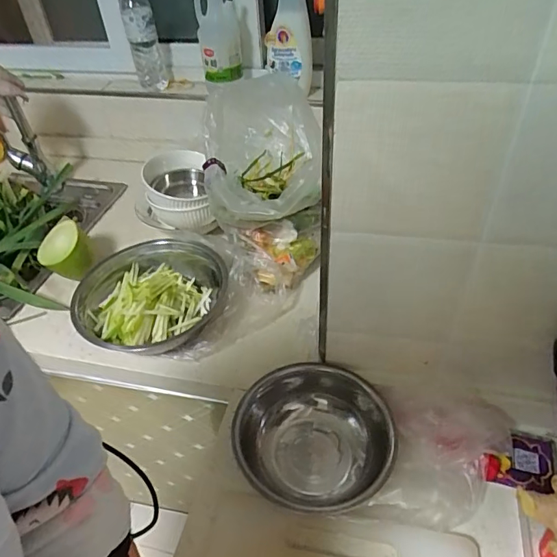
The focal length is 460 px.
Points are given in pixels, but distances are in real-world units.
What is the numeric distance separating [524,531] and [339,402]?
24.1 cm

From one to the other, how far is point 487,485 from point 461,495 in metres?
0.043

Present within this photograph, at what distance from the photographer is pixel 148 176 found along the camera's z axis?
2.959 ft

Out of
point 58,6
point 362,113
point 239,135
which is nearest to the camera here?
point 362,113

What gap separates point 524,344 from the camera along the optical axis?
21.32 inches

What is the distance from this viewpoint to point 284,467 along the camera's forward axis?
1.878ft

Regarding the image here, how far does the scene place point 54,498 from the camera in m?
0.303

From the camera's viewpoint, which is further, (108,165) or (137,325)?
(108,165)

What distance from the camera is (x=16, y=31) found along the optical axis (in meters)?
1.151

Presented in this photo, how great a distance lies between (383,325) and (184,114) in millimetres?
758

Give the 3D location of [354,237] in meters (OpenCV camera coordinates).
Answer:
(0.077, -0.041, 0.466)

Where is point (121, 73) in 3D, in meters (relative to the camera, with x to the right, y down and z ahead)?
(-0.373, -0.487, 1.100)

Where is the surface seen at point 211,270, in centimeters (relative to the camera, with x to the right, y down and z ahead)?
(-11.7, -1.4, 80.8)

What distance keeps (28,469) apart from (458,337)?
44.8 centimetres

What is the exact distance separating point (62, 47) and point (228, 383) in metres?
0.985

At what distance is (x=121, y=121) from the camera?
1.145m

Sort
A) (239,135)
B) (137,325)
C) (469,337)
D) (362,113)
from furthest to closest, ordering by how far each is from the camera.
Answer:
(239,135), (137,325), (469,337), (362,113)

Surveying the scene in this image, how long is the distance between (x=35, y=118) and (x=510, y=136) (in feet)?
3.933

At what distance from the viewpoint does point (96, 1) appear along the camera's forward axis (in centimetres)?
101.5

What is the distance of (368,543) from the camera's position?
50.5cm

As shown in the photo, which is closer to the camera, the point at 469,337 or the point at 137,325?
the point at 469,337

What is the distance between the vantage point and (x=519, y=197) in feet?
1.366

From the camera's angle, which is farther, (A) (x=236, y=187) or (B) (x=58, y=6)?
(B) (x=58, y=6)
